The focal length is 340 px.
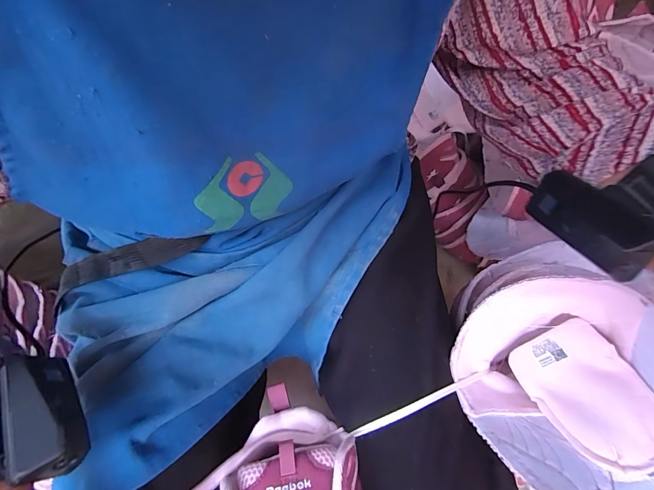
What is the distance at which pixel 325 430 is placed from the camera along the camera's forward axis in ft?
0.973

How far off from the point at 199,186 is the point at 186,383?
0.537 feet

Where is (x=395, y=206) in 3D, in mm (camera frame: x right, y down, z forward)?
(66, -37, 326)

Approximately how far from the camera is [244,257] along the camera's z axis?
29.6cm

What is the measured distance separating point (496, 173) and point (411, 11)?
479mm

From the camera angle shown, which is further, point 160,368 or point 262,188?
point 160,368

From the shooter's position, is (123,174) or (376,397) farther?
(376,397)

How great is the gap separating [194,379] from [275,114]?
0.711 ft

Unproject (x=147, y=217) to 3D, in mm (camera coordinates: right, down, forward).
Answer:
(-122, -19, 238)

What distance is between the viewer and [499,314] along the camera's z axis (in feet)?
1.016

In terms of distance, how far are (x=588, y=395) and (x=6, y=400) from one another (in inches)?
15.32

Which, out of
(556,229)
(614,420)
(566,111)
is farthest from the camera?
(614,420)

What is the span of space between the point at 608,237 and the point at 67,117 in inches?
10.83

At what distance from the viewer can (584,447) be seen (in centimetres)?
24.0

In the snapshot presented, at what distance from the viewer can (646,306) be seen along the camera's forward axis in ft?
0.780

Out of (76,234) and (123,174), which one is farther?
(76,234)

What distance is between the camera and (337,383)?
308mm

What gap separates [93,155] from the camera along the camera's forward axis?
193mm

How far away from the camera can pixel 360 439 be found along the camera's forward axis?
270mm

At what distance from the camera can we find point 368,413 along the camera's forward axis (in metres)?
0.279

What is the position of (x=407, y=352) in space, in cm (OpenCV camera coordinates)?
(6.8, 9.0, 28.9)

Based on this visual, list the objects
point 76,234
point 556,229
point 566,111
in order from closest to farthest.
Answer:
point 556,229 < point 566,111 < point 76,234

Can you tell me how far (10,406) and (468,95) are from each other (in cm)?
35.6
